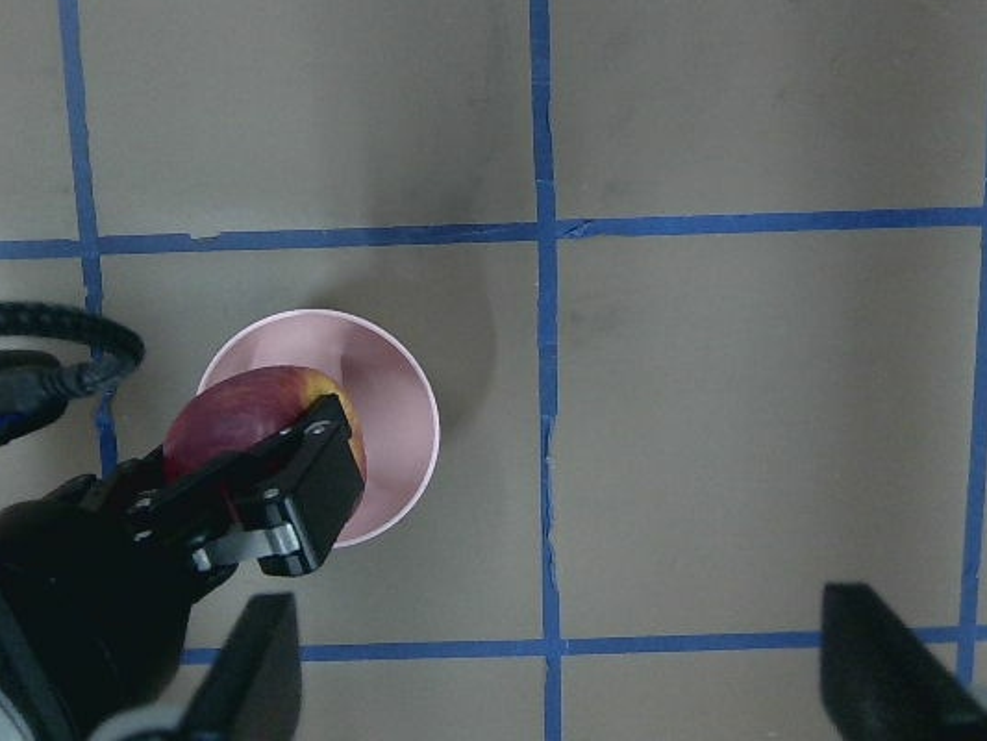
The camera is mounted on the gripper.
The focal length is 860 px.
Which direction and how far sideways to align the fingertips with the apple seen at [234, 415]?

Maybe 110 millimetres to the left.

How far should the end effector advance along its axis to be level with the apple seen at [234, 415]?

Around 161 millimetres to go.

